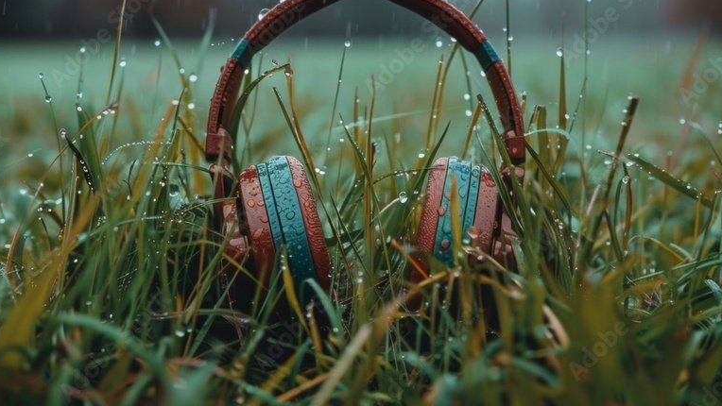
If you measured straight from the surface at x=258, y=199 to the headphones at x=284, y=177 with a ruler, what would you get? In m, please. Just the number.
0.019
How far back from the lens is the red ear cup housing at x=280, y=222? In m, please. Just the number.
0.443
Judging from the image, how far is the red ear cup housing at x=280, y=222 from the surface at x=246, y=208? In m, please. Just the number.
0.021
What distance is the surface at x=489, y=203 from the camera at? In m, please. Just the number.
0.459
Say the depth of the headphones at x=284, y=177. In m, please. Just the number.
0.451
